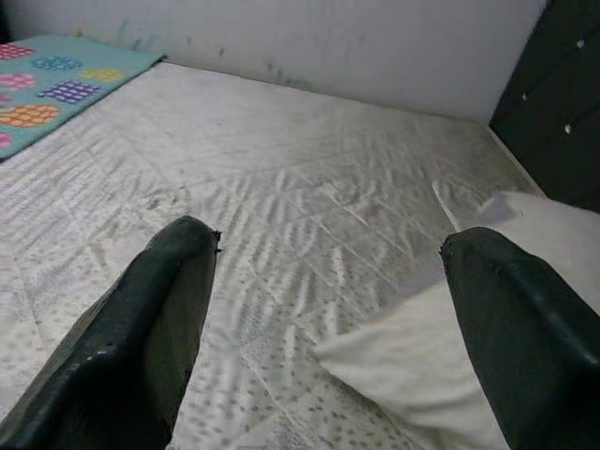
What is the depth value of the spot at 295,135?
=> Around 107.8 centimetres
Now determine: the spot at 321,198 or the spot at 454,427, which is farther from the camera?
=> The spot at 321,198
Please tell me the depth of the spot at 73,97 as seen from the camera.
=> Around 103.4 centimetres
Depth to the spot at 63,313, please.
=> Around 51.9 centimetres
please estimate depth for the spot at 156,256
=> Around 7.6 centimetres
